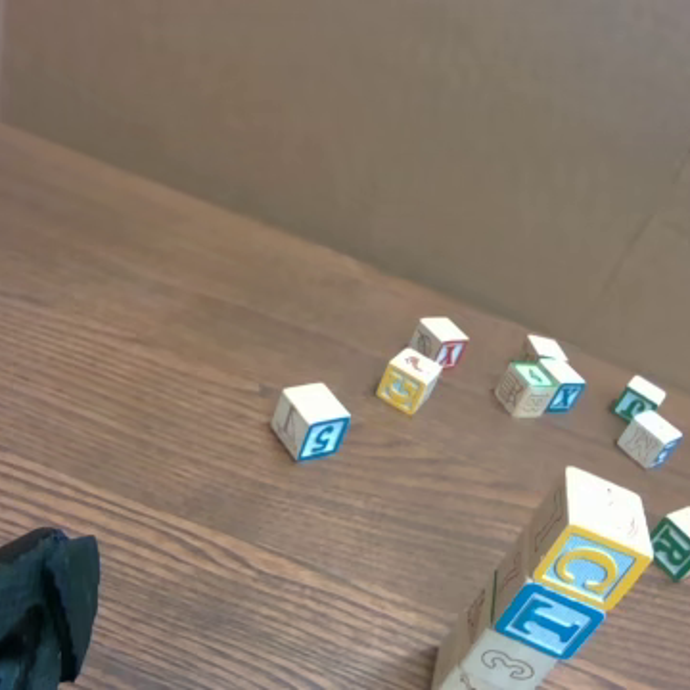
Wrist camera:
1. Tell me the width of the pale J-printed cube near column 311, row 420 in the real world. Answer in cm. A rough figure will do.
That'd be about 5cm.
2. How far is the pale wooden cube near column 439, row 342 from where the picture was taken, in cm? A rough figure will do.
Depth: 48cm.
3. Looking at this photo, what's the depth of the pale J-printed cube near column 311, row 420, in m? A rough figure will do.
I'd estimate 0.34m.
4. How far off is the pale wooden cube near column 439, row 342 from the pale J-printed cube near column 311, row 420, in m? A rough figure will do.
It comes to 0.17m.
